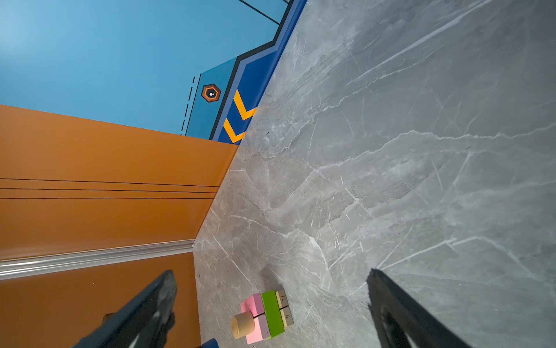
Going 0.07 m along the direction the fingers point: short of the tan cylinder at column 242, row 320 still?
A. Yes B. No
A.
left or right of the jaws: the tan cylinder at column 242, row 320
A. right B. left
B.
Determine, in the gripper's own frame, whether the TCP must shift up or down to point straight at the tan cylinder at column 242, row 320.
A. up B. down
B.
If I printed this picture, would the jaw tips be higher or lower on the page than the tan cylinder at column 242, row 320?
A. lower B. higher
B.
